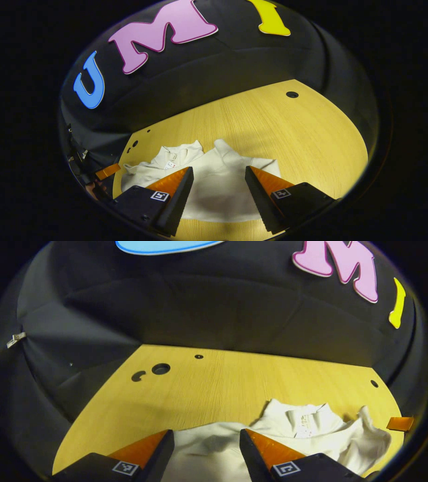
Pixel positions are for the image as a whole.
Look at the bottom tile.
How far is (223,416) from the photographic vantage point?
27.9cm

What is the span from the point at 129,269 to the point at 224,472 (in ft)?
1.690

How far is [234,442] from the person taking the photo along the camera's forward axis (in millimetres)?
211

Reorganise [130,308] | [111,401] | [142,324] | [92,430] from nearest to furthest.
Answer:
[92,430]
[111,401]
[130,308]
[142,324]

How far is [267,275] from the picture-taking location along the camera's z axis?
27.0 centimetres

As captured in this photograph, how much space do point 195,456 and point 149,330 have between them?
43.4 centimetres

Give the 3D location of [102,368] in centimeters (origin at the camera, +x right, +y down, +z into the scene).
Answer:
(-44.8, 2.7, 47.6)

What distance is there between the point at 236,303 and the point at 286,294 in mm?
134

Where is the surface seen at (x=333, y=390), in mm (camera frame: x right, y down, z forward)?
(364, 95, 337)

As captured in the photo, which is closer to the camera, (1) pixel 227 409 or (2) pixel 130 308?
(1) pixel 227 409

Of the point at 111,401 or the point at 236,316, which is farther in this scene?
the point at 236,316

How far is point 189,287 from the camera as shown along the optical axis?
1.038ft

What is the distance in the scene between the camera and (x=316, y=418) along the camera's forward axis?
240 millimetres

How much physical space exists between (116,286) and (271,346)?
20.17 inches

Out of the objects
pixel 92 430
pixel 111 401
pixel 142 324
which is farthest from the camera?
pixel 142 324

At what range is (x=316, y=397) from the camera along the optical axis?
1.029 ft

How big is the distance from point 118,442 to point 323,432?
0.399 metres

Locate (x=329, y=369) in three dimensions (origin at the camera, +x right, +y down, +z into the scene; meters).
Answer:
(0.426, 0.027, 0.427)

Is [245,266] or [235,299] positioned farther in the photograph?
[235,299]

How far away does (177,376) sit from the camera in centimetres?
38.8

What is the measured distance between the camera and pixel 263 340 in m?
0.437

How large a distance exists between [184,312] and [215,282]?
0.424ft

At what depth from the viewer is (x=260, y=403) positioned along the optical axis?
310 millimetres
